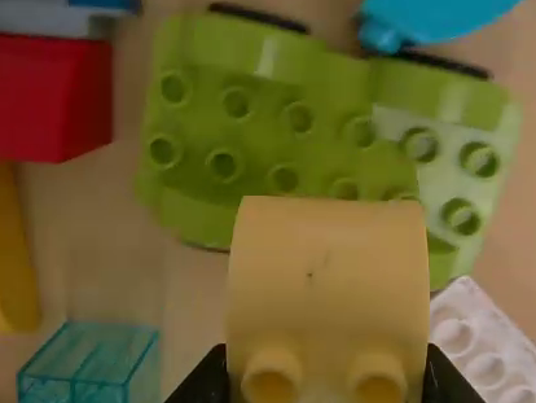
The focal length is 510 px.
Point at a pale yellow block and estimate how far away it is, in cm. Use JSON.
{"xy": [326, 275], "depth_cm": 8.3}
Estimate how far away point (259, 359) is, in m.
0.079
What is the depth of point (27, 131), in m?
0.122
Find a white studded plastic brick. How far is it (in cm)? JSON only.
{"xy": [514, 379], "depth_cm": 16.1}
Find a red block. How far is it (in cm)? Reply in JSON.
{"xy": [16, 97], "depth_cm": 12.3}
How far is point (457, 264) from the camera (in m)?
0.140
